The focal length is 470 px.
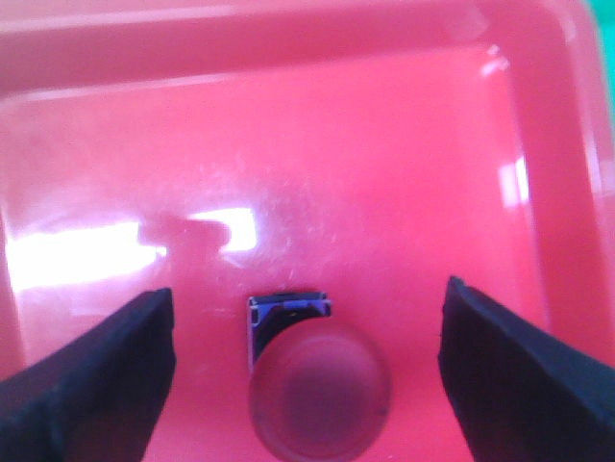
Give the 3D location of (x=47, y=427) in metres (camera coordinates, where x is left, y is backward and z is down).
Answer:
(0.035, -0.064, 0.029)

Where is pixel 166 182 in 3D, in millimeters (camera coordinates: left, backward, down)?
(56, -185, -11)

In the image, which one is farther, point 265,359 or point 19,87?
point 19,87

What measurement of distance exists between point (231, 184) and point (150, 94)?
0.05 metres

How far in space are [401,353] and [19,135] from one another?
0.17 meters

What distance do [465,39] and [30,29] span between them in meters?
0.17

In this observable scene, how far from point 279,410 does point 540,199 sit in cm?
15.9

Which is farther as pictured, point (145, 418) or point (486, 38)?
point (486, 38)

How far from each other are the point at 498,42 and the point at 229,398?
19.1 cm

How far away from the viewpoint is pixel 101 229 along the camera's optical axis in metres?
0.18

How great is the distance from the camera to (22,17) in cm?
14.8

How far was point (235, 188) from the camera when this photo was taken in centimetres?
19.1

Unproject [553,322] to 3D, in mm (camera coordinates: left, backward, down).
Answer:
(-113, -219, 52)

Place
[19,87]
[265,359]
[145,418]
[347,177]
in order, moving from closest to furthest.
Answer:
[145,418] < [265,359] < [19,87] < [347,177]

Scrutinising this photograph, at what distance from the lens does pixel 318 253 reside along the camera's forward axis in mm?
198

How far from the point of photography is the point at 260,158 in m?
0.20

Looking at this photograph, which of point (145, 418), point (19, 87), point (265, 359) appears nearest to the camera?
point (145, 418)

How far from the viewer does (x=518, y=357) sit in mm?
80

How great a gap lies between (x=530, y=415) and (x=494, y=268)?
14.8 centimetres

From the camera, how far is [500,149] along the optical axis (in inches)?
8.64

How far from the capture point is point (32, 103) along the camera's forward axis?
17.5 centimetres

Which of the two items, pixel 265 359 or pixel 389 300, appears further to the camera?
pixel 389 300

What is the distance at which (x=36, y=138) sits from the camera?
0.573 feet
